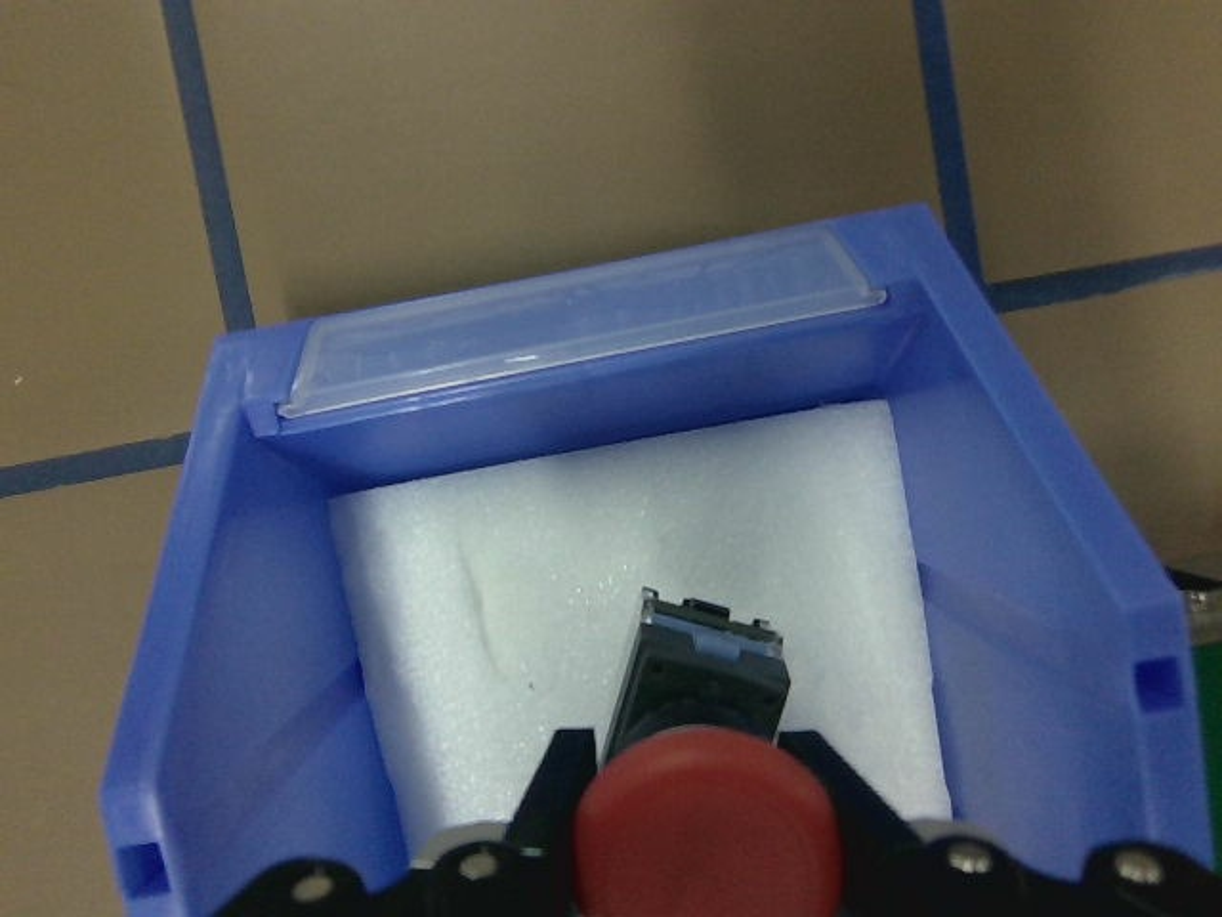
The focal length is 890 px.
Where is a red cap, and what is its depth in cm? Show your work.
Pixel: (705, 833)
Opposite edges: (575, 821), (835, 821)
Size in the image = 835 - 575 = 260 px
Real size: about 3.6 cm
Depth = focal length * real size / size in the image = 890 * 3.6 / 260 = 12.3 cm
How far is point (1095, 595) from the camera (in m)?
0.174
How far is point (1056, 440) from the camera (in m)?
0.190
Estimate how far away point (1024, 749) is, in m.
0.221
